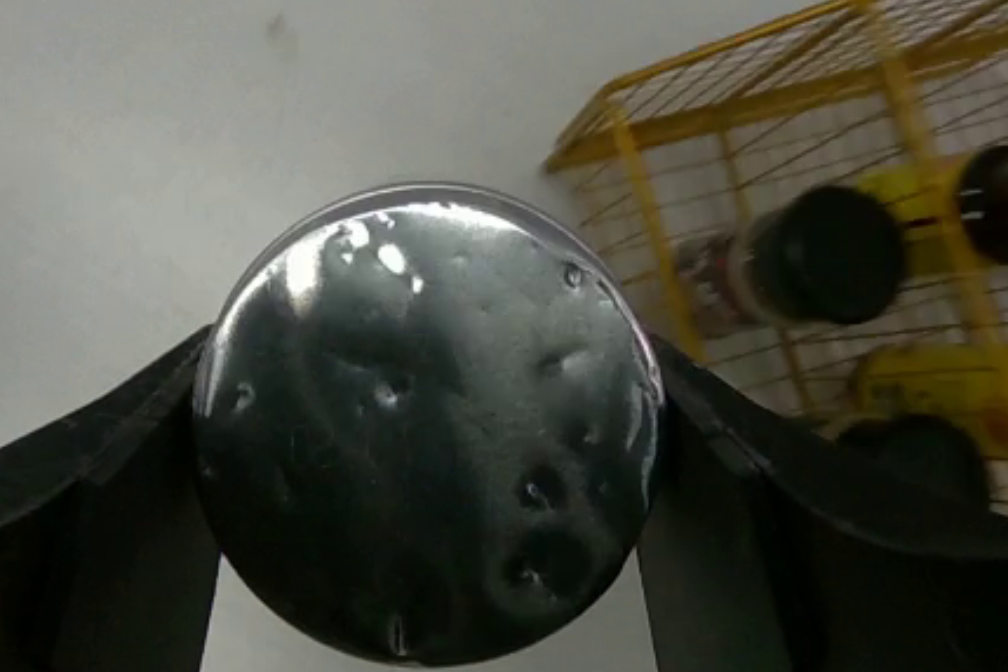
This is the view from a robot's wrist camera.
[request] Planning a pinch grasp on the silver-lidded jar: how wide is it?
[reply] About 55 millimetres, judging by the image.
